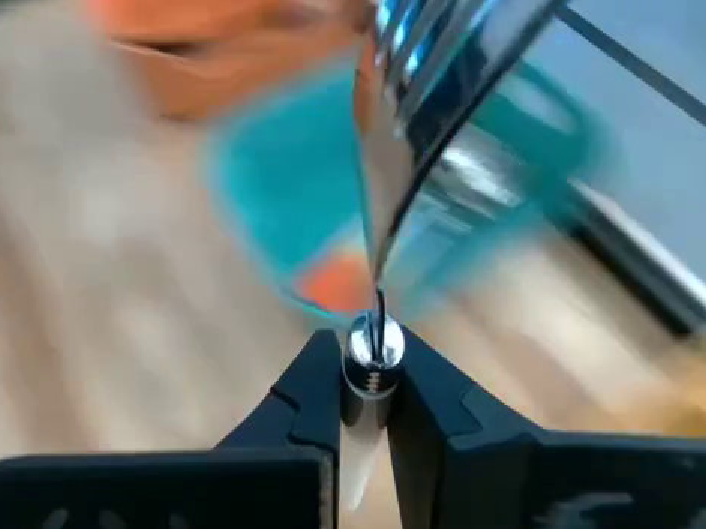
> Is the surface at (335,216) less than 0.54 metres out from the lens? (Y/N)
Y.
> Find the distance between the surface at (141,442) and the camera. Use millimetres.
266 millimetres.
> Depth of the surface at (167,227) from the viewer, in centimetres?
33.3 centimetres.
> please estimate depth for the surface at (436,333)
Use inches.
12.0 inches.
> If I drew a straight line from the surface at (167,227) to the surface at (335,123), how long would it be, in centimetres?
13.7 centimetres.
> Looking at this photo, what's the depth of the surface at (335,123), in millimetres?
324 millimetres.
